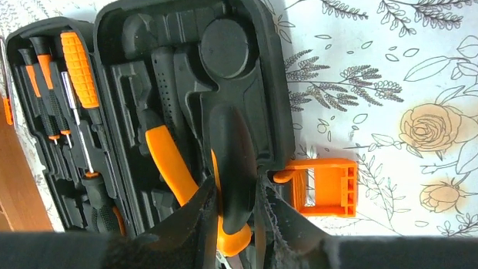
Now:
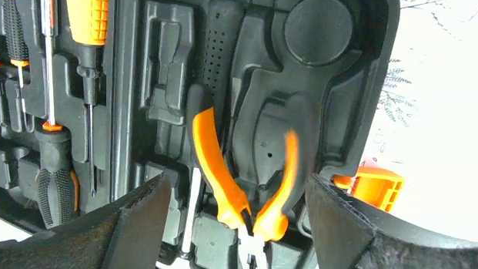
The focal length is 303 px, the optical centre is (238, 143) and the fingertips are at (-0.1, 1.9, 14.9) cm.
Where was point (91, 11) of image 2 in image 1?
[86, 84]
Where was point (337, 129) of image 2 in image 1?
[260, 129]
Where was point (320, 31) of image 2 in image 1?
[225, 48]
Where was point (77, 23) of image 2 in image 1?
[80, 95]
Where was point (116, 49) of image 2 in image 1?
[105, 106]
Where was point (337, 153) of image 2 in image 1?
[266, 151]
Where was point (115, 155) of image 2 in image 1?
[126, 187]
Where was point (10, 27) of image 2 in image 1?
[55, 109]
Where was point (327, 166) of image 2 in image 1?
[259, 164]
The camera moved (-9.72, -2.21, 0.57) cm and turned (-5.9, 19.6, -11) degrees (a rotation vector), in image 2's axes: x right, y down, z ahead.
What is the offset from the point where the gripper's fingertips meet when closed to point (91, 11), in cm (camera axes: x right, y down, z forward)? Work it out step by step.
Same point in image 1: (86, 84)
Lens distortion: small
Corrected for the turn = (86, 84) rotated by (5.9, -19.6, 11) degrees = (-63, -21)
Parallax in x = -63 − 91 = -154 px
Pixels from centre = -63 − 238 = -301 px
Depth = (focal length × move right − pixels from centre × move ahead) ÷ parallax = (303 × (-9.72) − (-301) × 0.57) ÷ (-154) = (-2945.16 − (-171.57)) ÷ (-154) = -2773.59 ÷ (-154) = 18.0 cm
Right of the camera = (x − centre x) × depth ÷ focal length = (91 − 238) × 18.0 ÷ 303 = -8.7 cm
Down from the camera = (y − centre y) × depth ÷ focal length = (11 − 143) × 18.0 ÷ 303 = -7.8 cm
Offset = (right, down, depth) − fingertips = (-8.7, -7.8, 18.0) − (-0.1, 1.9, 14.9) = (-8.6, -9.7, 3.1) cm
Would closing now pinch that exact spot? no
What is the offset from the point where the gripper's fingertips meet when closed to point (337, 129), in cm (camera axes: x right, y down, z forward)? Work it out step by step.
Same point in image 1: (260, 129)
Lens distortion: small
Corrected for the turn = (260, 129) rotated by (5.9, -19.6, 11) degrees = (160, 91)
Parallax in x = 160 − 337 = -177 px
Pixels from centre = 160 − 238 = -78 px
Depth = (focal length × move right − pixels from centre × move ahead) ÷ parallax = (303 × (-9.72) − (-78) × 0.57) ÷ (-177) = (-2945.16 − (-44.46)) ÷ (-177) = -2900.7 ÷ (-177) = 16.4 cm
Right of the camera = (x − centre x) × depth ÷ focal length = (337 − 238) × 16.4 ÷ 303 = 5.4 cm
Down from the camera = (y − centre y) × depth ÷ focal length = (129 − 143) × 16.4 ÷ 303 = -0.8 cm
Offset = (right, down, depth) − fingertips = (5.4, -0.8, 16.4) − (-0.1, 1.9, 14.9) = (5.5, -2.7, 1.5) cm
Would closing now pinch that exact spot? no
